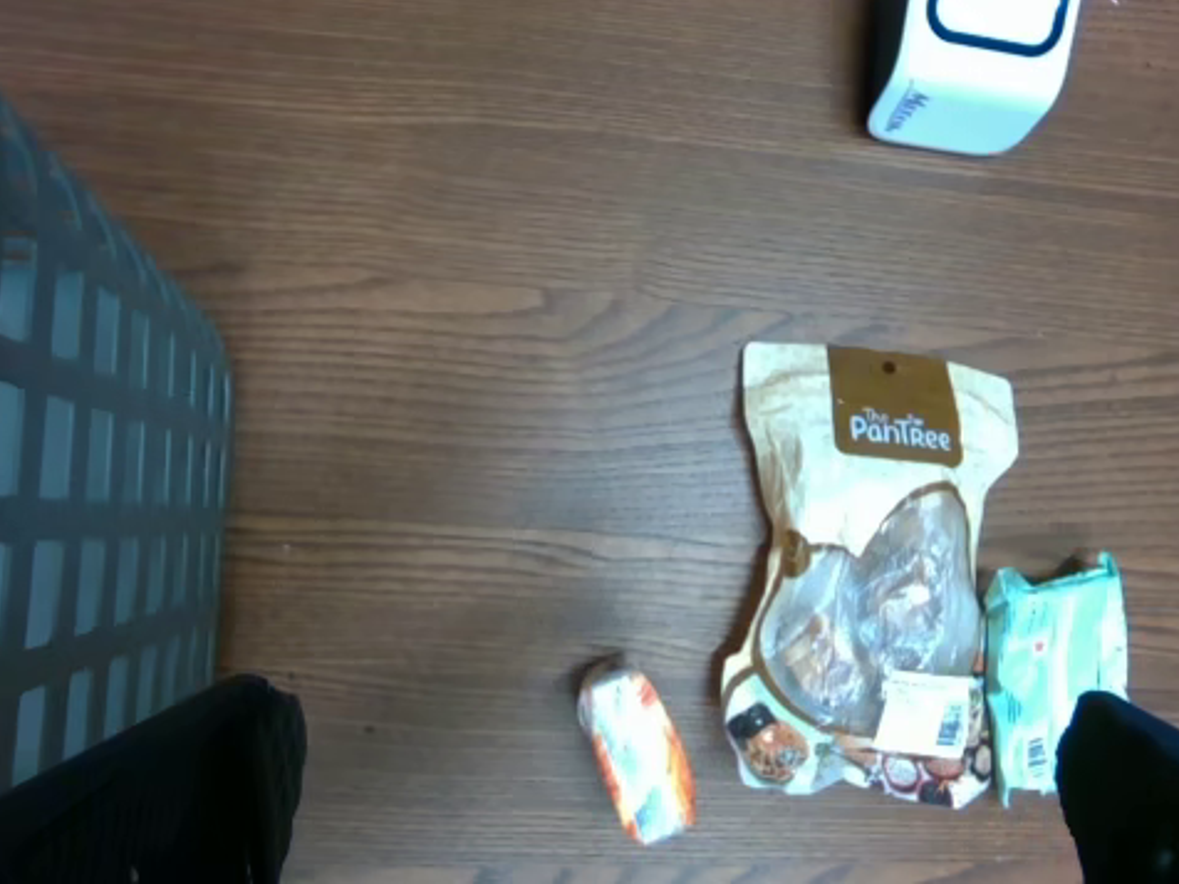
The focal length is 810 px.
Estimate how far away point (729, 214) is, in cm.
43.6
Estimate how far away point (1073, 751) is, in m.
0.094
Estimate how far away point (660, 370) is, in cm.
42.1
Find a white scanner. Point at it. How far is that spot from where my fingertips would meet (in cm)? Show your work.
Where the fingertips would meet: at (666, 724), depth ≈ 9.5 cm
White scanner: at (972, 45), depth ≈ 39.4 cm
Ahead = object depth - fingertip depth = 39.4 - 9.5 = 29.9 cm
Right of the fingertips ≈ 14.8 cm
Down from the fingertips ≈ -22.9 cm
Total distance = sqrt(ahead^2 + right^2 + down^2) = sqrt(29.9^2 + 14.8^2 + (-22.9)^2) = 40.5 cm
